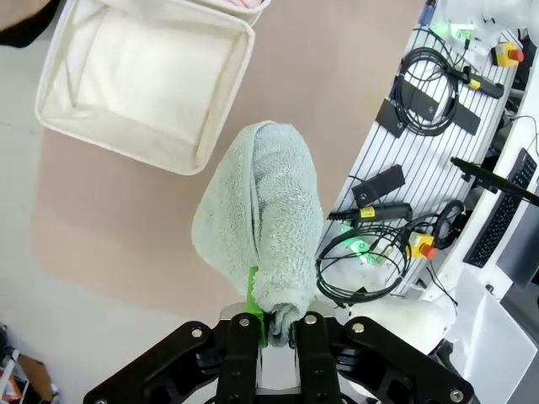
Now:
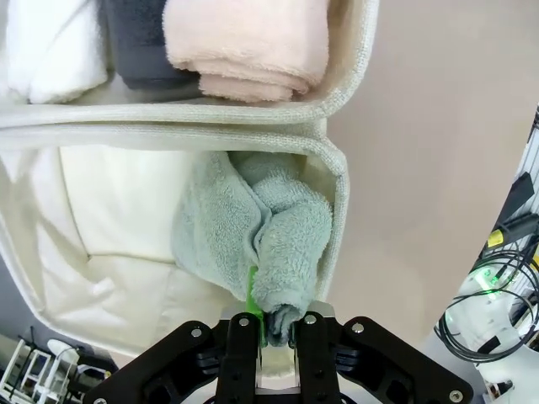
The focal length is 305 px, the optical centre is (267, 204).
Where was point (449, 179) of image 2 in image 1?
[321, 112]
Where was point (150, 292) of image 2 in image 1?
[115, 124]
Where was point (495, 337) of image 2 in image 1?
[363, 288]
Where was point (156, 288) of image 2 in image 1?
[120, 124]
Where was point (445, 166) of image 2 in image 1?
[319, 102]
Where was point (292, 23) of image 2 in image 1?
out of view
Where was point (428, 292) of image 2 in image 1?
hidden
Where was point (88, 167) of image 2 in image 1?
[114, 39]
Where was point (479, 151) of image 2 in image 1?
[344, 99]
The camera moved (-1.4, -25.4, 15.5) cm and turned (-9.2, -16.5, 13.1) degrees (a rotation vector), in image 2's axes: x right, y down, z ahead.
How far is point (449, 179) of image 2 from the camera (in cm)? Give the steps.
Same point in image 1: (321, 112)
Lens distortion: too large to triangulate
Depth ≈ 29.8 cm
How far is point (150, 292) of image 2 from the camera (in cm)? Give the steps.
Same point in image 1: (115, 124)
Lens distortion: too large to triangulate
Depth ≈ 31.1 cm
